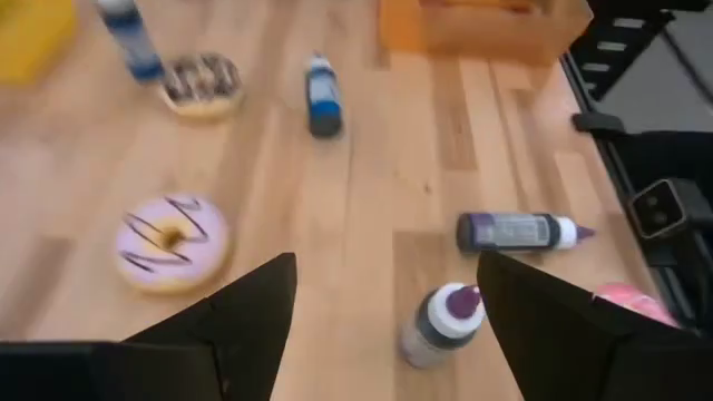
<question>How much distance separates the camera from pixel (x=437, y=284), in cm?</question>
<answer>30.2</answer>
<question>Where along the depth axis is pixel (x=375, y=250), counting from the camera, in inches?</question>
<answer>12.4</answer>
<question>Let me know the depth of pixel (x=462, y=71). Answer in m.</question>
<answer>0.457</answer>
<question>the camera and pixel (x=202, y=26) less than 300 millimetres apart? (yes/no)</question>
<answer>No</answer>
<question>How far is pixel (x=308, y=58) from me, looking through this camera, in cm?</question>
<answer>44.8</answer>
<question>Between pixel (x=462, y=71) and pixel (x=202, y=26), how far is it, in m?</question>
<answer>0.344</answer>
